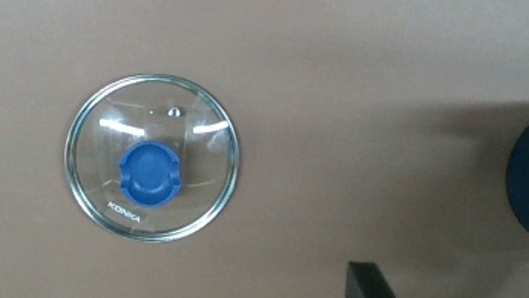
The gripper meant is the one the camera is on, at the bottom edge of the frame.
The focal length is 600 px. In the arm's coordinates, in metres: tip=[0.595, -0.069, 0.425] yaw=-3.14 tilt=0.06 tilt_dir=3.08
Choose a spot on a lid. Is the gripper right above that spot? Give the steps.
Lid: at (151, 157)
Going straight down, the gripper lands at: (175, 95)
Error right in the picture ≈ -0.022 m
Error up in the picture ≈ -0.049 m
Picture right, in the arm's axes = (cos(yaw), sin(yaw)) = (cos(-3.14), sin(-3.14)) = (-1.000, -0.002)
Picture up, in the arm's axes = (-sin(yaw), cos(yaw)) = (0.002, -1.000)
Move = error right × picture right + error up × picture up = -0.022 × (-1.000, -0.002) + (-0.049) × (0.002, -1.000) = (0.022, 0.049) m
Goal = tip + move = (0.595, -0.069) + (0.022, 0.049) = (0.617, -0.020) m
Distance to move = √(0.022² + 0.049²) = 0.054 m
Lined up (within 0.02 m)? 0.054 ≥ 0.02, so no
